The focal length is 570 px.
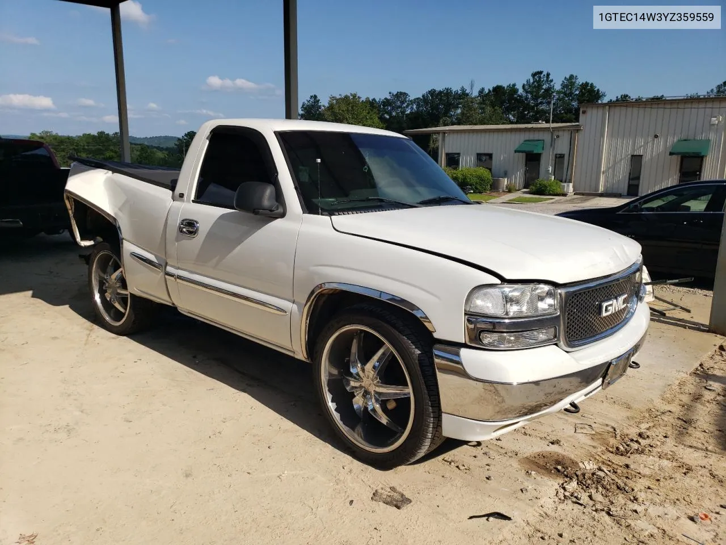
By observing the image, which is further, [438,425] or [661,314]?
[661,314]

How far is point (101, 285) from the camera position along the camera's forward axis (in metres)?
5.65

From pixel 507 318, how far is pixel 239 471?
5.62ft

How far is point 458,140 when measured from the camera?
127ft

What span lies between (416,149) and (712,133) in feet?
102

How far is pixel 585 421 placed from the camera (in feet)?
12.7

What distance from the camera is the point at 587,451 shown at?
137 inches

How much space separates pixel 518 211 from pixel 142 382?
10.2 ft

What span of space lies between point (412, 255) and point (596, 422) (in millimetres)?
1992

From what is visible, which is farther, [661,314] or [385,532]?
[661,314]

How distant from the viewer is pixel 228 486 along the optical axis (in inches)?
120

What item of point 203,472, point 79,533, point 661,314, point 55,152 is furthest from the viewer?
point 55,152

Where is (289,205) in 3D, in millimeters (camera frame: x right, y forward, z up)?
(-461, 3561, 418)

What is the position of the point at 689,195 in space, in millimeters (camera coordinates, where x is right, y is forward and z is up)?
(4648, 8086, 1102)

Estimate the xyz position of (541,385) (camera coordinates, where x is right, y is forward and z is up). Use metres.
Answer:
(0.85, 2.70, -0.54)

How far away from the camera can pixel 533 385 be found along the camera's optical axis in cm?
267

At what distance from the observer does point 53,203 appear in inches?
358

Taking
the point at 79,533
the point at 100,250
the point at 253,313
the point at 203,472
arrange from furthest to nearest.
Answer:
the point at 100,250 → the point at 253,313 → the point at 203,472 → the point at 79,533

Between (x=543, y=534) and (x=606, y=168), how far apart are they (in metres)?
33.8

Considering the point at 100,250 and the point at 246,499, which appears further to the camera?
the point at 100,250

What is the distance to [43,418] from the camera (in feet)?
12.3

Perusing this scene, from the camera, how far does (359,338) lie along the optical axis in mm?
3301

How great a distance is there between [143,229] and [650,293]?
397cm
